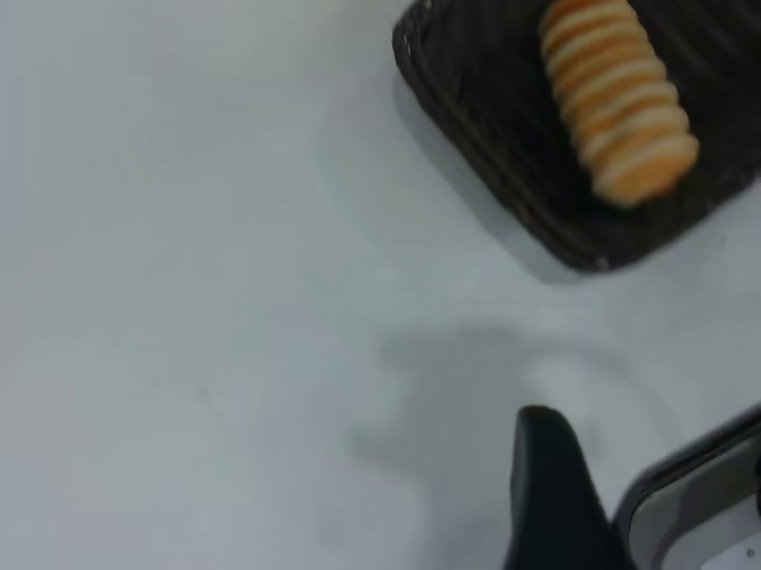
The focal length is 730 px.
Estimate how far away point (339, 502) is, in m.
0.518
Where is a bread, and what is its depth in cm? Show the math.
Location: (618, 101)
Edge pixels: (560, 117), (665, 74)
Size in the image = √((665 − 560)² + (117 − 74)²) = 113 px
Actual size ≈ 6.7 cm
Depth = focal length × actual size / size in the image = 730 × 6.7 / 113 = 43.3 cm
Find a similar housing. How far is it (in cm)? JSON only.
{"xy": [703, 512], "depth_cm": 48.3}
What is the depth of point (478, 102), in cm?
50.9
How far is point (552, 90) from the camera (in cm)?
49.7
